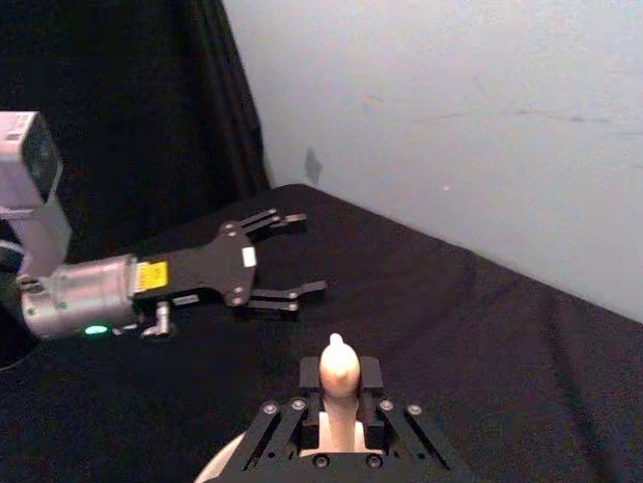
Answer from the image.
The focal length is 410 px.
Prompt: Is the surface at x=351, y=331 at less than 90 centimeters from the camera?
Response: Yes.

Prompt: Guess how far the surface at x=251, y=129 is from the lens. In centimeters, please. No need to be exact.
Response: Approximately 92 centimeters.

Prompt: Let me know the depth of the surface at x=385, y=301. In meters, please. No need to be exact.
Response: Approximately 0.46 meters.

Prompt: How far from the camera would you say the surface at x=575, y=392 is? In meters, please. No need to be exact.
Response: Approximately 0.32 meters.

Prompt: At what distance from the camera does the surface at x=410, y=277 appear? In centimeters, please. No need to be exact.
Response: Approximately 49 centimeters.

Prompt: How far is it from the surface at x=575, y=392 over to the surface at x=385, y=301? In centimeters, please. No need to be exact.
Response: Approximately 20 centimeters.

